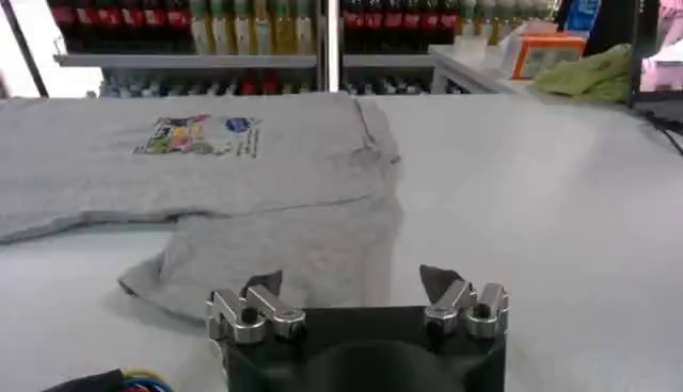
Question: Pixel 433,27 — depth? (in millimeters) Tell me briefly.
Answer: In camera coordinates, pixel 433,27 has a depth of 1321mm.

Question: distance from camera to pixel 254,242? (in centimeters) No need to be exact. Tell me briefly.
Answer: The camera sees pixel 254,242 at a depth of 28cm.

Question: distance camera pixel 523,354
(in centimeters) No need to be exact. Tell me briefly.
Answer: From where the picture was taken, pixel 523,354 is about 21cm away.

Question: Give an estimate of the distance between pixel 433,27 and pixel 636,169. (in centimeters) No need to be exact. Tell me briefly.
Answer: The distance separating pixel 433,27 and pixel 636,169 is roughly 109cm.

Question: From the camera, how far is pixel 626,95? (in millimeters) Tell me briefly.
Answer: In camera coordinates, pixel 626,95 has a depth of 662mm.

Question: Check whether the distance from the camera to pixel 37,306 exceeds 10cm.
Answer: Yes.

